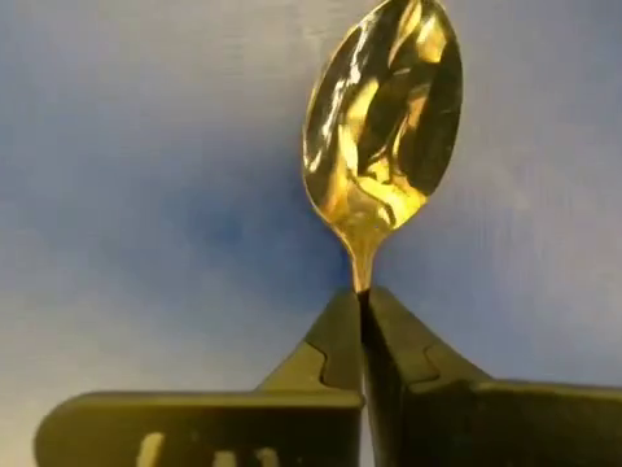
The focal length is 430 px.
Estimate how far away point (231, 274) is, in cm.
11.4
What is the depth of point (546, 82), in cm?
10.6
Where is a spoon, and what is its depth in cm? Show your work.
Location: (385, 105)
Edges: (304, 123), (449, 160)
Size in pixels = sqrt((449 - 304)**2 + (160 - 123)**2) = 150 px
Actual size ~ 3.5 cm
Depth = focal length * actual size / size in pixels = 430 * 3.5 / 150 = 10.0 cm
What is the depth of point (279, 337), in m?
0.12
